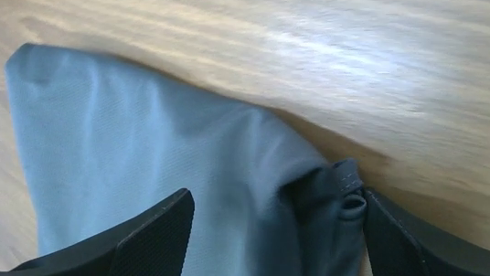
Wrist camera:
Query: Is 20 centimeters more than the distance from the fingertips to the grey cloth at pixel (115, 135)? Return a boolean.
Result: true
